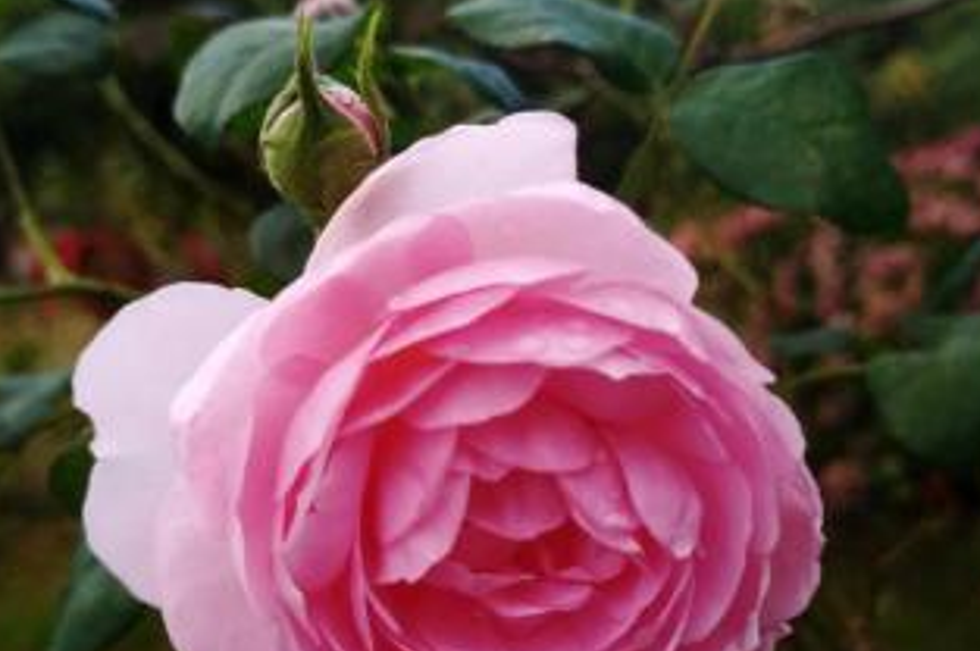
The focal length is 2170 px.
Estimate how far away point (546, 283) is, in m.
0.27
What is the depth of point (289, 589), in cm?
26.8
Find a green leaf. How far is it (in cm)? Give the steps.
Position in the image: (793, 142)
Opposite edges: (687, 89), (903, 195)
Apparent span = √((903 − 687)² + (195 − 89)²) = 241 px
True span ≈ 3.7 cm
Depth = focal length × true span / apparent span = 2170 × 3.7 / 241 = 33.3 cm
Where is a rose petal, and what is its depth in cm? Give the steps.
Position in the image: (142, 414)
Opposite edges: (108, 564), (176, 286)
Apparent span = √((176 − 108)² + (564 − 286)²) = 286 px
True span ≈ 3.7 cm
Depth = focal length × true span / apparent span = 2170 × 3.7 / 286 = 28.1 cm
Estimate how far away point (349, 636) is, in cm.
27.6
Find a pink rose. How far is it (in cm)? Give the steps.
Position in the image: (458, 492)
Opposite edges: (82, 405), (815, 568)
Apparent span = √((815 − 82)² + (568 − 405)²) = 751 px
True span ≈ 9.6 cm
Depth = focal length × true span / apparent span = 2170 × 9.6 / 751 = 27.7 cm
